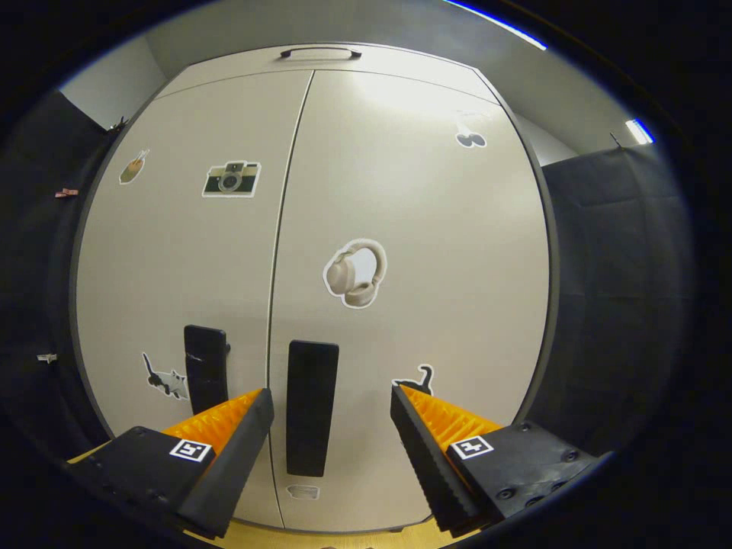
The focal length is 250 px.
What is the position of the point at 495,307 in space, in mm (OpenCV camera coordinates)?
(111, 31, 187)

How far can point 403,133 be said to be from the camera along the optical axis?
0.188 metres

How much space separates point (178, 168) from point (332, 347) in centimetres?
22.3

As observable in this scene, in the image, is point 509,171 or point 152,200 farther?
point 509,171

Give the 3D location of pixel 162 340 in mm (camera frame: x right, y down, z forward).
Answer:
(-169, 64, 146)

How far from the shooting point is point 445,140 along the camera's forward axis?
193 mm

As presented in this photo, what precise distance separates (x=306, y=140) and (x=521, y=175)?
0.220 m

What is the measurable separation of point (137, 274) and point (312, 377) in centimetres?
18.3

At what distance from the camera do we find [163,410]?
13.9 centimetres

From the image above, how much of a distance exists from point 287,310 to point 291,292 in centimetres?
1.5

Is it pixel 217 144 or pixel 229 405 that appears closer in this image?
pixel 229 405

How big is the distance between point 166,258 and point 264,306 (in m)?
0.100

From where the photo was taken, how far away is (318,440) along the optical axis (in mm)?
134

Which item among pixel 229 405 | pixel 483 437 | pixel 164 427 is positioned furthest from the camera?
pixel 164 427

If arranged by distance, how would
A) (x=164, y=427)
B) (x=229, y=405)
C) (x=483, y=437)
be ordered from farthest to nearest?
1. (x=164, y=427)
2. (x=229, y=405)
3. (x=483, y=437)

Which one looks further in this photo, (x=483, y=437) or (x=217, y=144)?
(x=217, y=144)

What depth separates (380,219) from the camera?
0.178 meters

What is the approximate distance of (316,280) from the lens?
0.168m

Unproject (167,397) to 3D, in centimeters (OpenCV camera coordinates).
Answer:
(-17.8, 13.1, 14.1)

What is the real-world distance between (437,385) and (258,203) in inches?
8.53

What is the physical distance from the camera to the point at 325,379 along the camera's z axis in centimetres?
13.6

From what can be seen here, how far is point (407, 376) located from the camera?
0.569ft

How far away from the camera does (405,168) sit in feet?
0.604
